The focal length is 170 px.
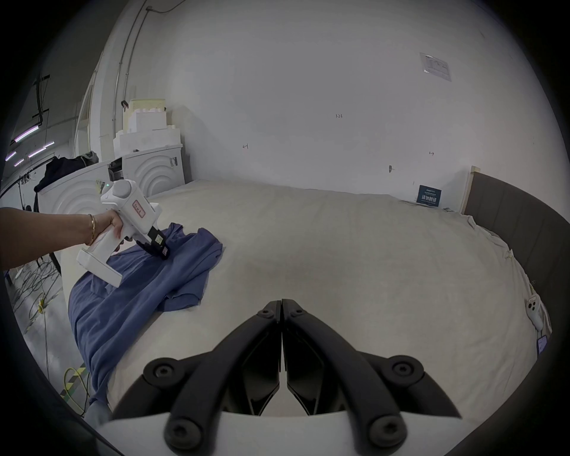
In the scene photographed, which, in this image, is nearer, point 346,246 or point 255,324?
point 255,324

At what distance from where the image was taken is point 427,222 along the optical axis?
0.549 m

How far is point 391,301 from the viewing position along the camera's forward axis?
0.256 metres

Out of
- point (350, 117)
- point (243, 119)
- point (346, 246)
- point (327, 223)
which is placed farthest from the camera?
point (243, 119)

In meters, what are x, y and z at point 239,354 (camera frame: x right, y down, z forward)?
(-0.018, 0.049, 0.053)

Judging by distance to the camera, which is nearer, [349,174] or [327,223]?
[327,223]

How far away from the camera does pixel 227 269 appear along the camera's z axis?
1.117 feet

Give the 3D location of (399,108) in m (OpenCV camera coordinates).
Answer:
(0.668, -0.700, 0.668)

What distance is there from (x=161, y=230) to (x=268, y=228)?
0.372 metres

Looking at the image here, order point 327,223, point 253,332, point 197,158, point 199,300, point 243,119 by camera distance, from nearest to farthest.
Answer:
point 253,332 < point 199,300 < point 327,223 < point 243,119 < point 197,158

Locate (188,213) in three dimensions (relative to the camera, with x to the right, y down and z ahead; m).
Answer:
(-0.397, -0.063, 0.618)

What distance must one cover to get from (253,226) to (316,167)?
69.4cm

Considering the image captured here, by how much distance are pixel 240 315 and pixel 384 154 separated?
3.477ft

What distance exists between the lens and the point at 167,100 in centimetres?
110.1

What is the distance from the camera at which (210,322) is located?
228mm

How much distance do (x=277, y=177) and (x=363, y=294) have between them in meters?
0.994

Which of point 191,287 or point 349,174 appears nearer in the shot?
point 191,287

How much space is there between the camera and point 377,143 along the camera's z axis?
0.820 m

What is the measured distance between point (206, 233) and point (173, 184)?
1.111 metres

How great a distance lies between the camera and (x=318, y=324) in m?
0.073

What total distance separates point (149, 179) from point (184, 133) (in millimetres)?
586

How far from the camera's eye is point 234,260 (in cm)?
36.8

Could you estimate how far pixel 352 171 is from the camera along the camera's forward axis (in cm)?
94.5
